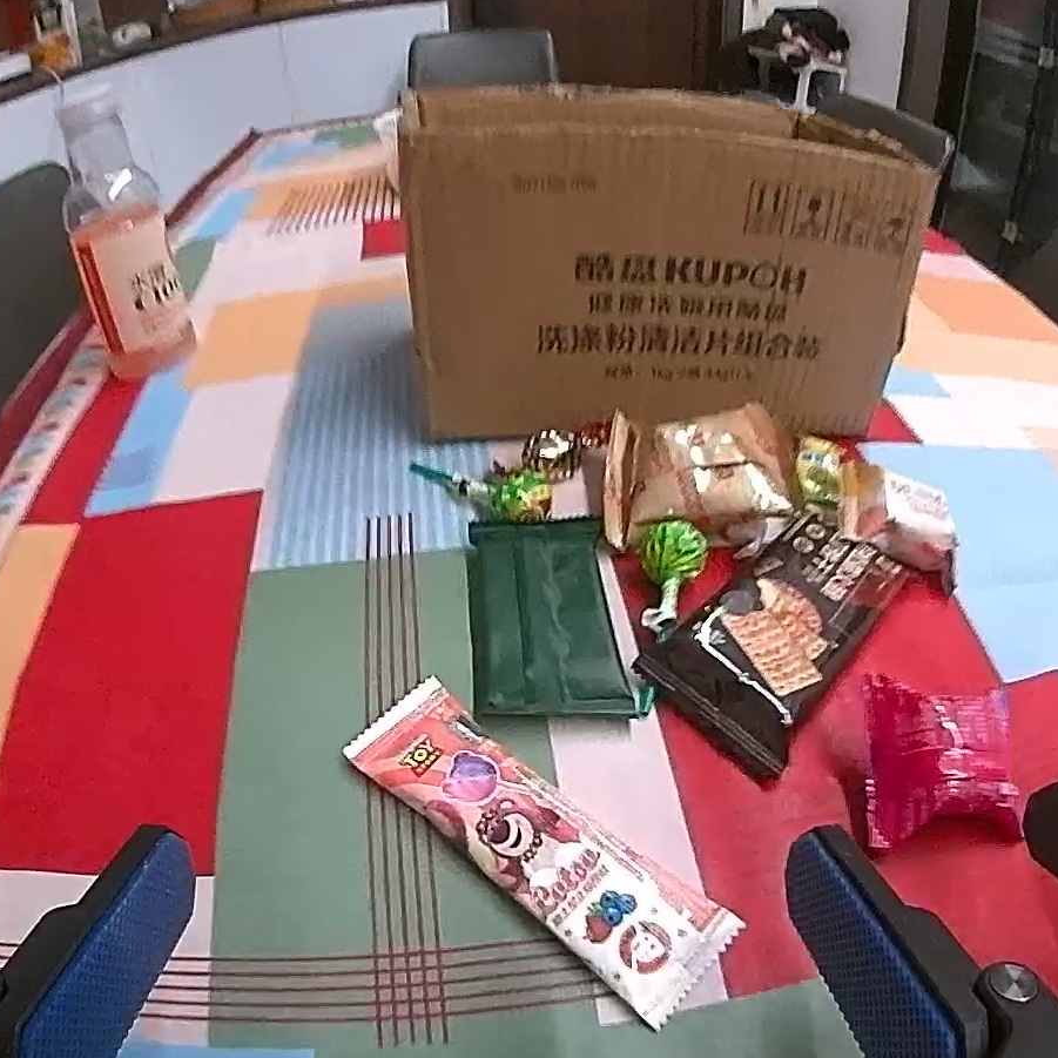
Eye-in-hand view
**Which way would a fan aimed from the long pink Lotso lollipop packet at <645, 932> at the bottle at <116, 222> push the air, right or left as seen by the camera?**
left

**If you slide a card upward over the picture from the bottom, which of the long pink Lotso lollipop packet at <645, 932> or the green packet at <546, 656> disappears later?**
the green packet

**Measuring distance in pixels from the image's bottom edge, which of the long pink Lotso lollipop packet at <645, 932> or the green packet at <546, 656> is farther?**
the green packet

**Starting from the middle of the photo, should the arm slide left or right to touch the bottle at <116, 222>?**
left

